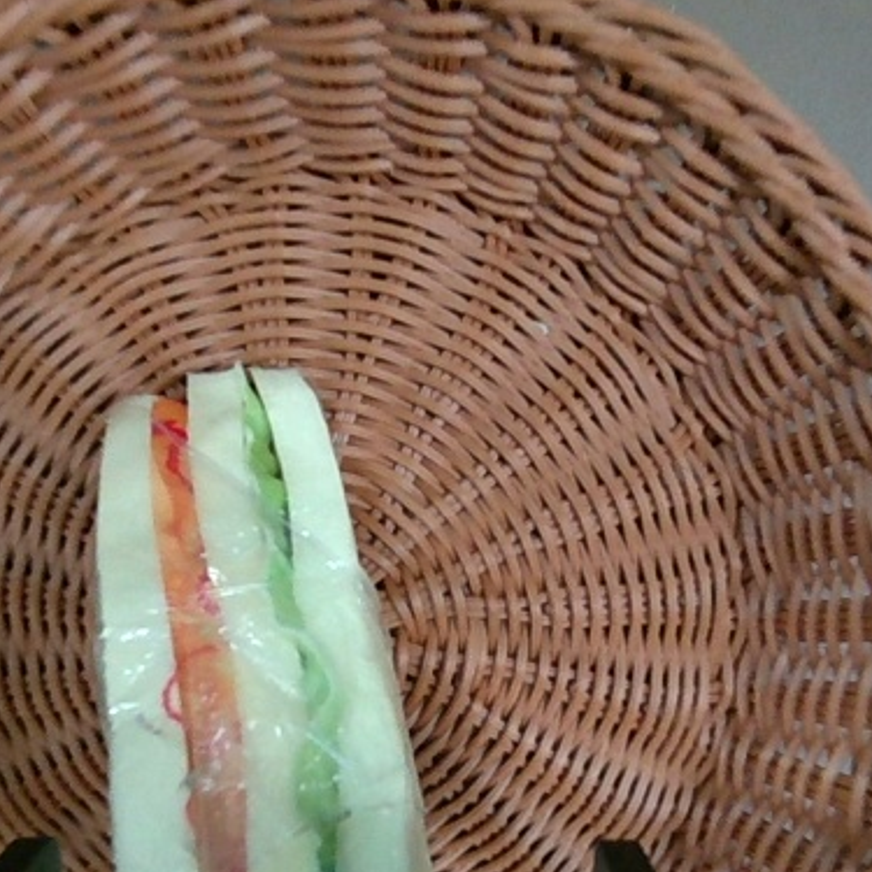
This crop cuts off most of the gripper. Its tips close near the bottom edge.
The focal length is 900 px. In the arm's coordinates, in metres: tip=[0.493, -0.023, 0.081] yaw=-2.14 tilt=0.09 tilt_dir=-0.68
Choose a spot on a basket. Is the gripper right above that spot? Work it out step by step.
Basket: at (698, 461)
Where the gripper would land: (334, 854)
Gap right in the image ≈ 0.088 m
Gap up in the image ≈ 0.072 m
Image right, in the arm's axes = (cos(yaw), sin(yaw)) = (cos(-2.14), sin(-2.14)) = (-0.539, -0.842)
Image up, in the arm's axes = (-sin(yaw), cos(yaw)) = (0.842, -0.539)
Move = gap right · image right + gap up · image up = 0.088 · (-0.539, -0.842) + 0.072 · (0.842, -0.539) = (0.013, -0.113) m
Target = tip + move = (0.493, -0.023) + (0.013, -0.113) = (0.506, -0.136) m
Distance to move = √(0.013² + (-0.113)²) = 0.114 m
Lined up (within 0.02 m)? 0.114 ≥ 0.02, so no
